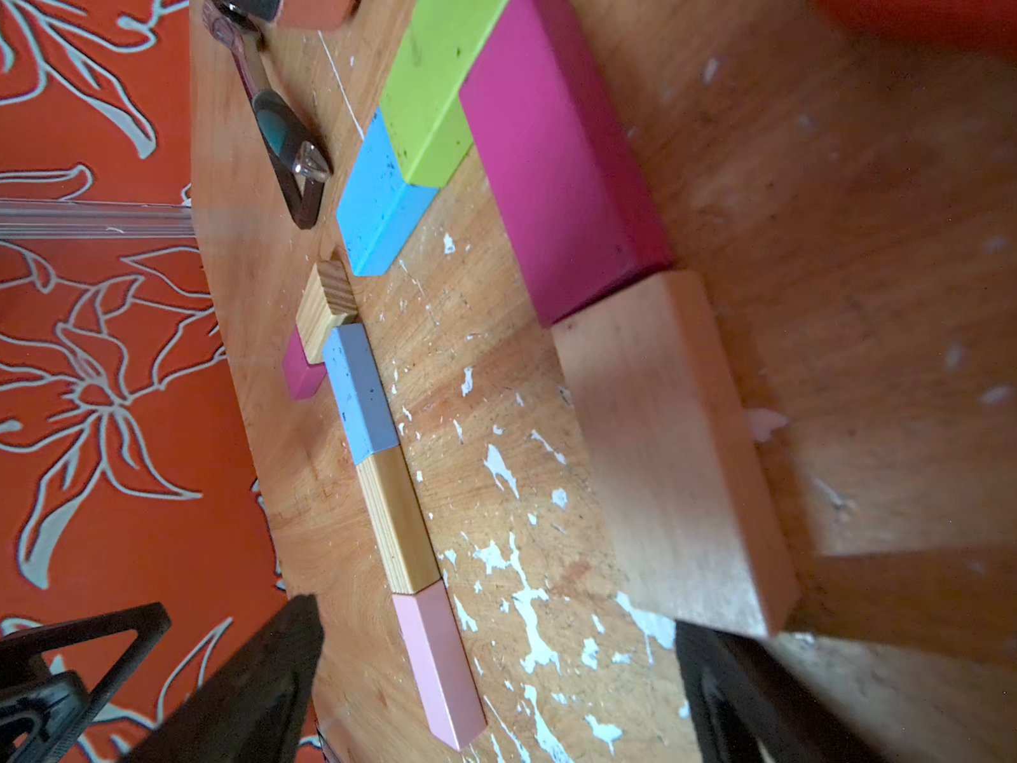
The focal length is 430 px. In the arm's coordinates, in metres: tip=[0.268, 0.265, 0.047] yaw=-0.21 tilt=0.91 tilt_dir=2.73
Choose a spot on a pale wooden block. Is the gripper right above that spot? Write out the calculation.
Pale wooden block: pixel (662, 448)
Going straight down, the gripper lands at: (604, 548)
Offset right in the picture ≈ 0.021 m
Offset up in the picture ≈ 0.040 m
Picture right, in the arm's axes = (cos(yaw), sin(yaw)) = (cos(-0.21), sin(-0.21)) = (0.978, -0.208)
Picture up, in the arm's axes = (-sin(yaw), cos(yaw)) = (0.208, 0.978)
Move = offset right * picture right + offset up * picture up = 0.021 * (0.978, -0.208) + 0.040 * (0.208, 0.978) = (0.029, 0.035) m
Goal = tip + move = (0.268, 0.265) + (0.029, 0.035) = (0.297, 0.300) m
Distance to move = sqrt(0.029^2 + 0.035^2) = 0.045 m
Lined up (within 0.02 m)? 0.045 >= 0.02, so no
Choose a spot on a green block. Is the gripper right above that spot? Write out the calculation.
Green block: pixel (432, 92)
Going straight down, the gripper lands at: (604, 548)
Offset right in the picture ≈ -0.054 m
Offset up in the picture ≈ 0.109 m
Picture right, in the arm's axes = (cos(yaw), sin(yaw)) = (cos(-0.21), sin(-0.21)) = (0.978, -0.208)
Picture up, in the arm's axes = (-sin(yaw), cos(yaw)) = (0.208, 0.978)
Move = offset right * picture right + offset up * picture up = -0.054 * (0.978, -0.208) + 0.109 * (0.208, 0.978) = (-0.030, 0.118) m
Goal = tip + move = (0.268, 0.265) + (-0.030, 0.118) = (0.238, 0.383) m
Distance to move = sqrt((-0.030)^2 + 0.118^2) = 0.122 m
Lined up (within 0.02 m)? 0.122 >= 0.02, so no
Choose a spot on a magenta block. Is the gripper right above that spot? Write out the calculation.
Magenta block: pixel (550, 164)
Going straight down, the gripper lands at: (604, 548)
Offset right in the picture ≈ -0.010 m
Offset up in the picture ≈ 0.088 m
Picture right, in the arm's axes = (cos(yaw), sin(yaw)) = (cos(-0.21), sin(-0.21)) = (0.978, -0.208)
Picture up, in the arm's axes = (-sin(yaw), cos(yaw)) = (0.208, 0.978)
Move = offset right * picture right + offset up * picture up = -0.010 * (0.978, -0.208) + 0.088 * (0.208, 0.978) = (0.009, 0.088) m
Goal = tip + move = (0.268, 0.265) + (0.009, 0.088) = (0.277, 0.353) m
Distance to move = sqrt(0.009^2 + 0.088^2) = 0.088 m
Lined up (within 0.02 m)? 0.088 >= 0.02, so no
